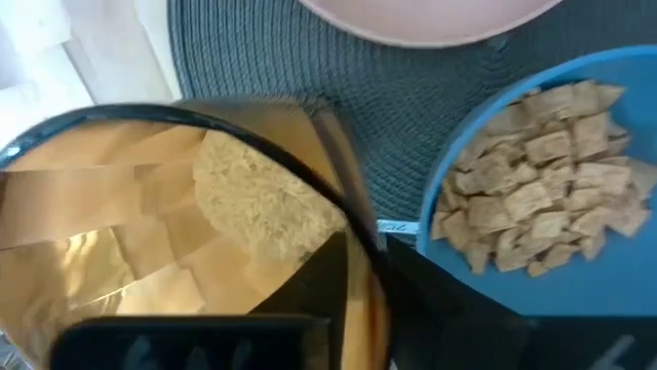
fingertip-to-white label at (391, 226) distance:
4.8 inches
delta to the pink plate at (416, 24) (gripper frame):
right 1.3 inches; up 3.0 inches; forward 3.5 inches
left-right and up-down from the tool axis to the blue bowl at (608, 286):
right 5.6 inches; down 2.3 inches
the blue bowl at (608, 286) observed depth:
7.2 inches
